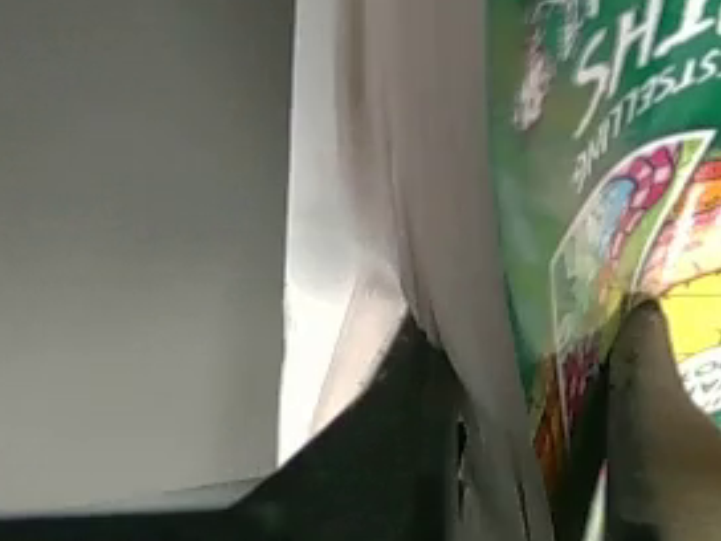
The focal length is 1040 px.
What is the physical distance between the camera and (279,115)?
11.8 centimetres

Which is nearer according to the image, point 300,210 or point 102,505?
point 300,210

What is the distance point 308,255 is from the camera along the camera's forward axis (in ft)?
0.457

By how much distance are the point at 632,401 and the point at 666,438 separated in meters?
0.012

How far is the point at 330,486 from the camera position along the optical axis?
8.7 centimetres

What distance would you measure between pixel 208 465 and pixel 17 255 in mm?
70

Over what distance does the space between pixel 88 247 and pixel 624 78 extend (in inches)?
2.61

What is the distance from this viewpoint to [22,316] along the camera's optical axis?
136mm

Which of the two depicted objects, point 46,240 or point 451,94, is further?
point 46,240

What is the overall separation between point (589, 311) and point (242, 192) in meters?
0.044

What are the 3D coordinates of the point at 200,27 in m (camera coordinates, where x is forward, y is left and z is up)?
(0.105, 0.016, 0.024)

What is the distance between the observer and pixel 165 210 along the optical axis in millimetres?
127

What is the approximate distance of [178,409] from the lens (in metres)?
0.167

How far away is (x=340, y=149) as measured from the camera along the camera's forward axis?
0.404 feet

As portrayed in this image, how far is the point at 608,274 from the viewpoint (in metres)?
0.122

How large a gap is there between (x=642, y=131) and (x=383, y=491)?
49 mm

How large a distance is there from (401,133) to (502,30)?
0.058 ft

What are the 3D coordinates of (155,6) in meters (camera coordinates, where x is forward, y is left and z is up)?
(0.102, 0.019, 0.025)

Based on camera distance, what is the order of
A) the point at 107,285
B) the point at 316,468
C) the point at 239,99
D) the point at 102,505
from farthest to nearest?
the point at 102,505
the point at 107,285
the point at 239,99
the point at 316,468

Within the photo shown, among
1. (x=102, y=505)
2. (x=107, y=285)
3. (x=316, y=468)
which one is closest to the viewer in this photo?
(x=316, y=468)

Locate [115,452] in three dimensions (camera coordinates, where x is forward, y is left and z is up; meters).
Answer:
(0.171, 0.037, -0.028)

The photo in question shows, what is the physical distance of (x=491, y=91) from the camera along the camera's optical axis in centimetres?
9.9

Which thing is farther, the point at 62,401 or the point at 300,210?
the point at 62,401
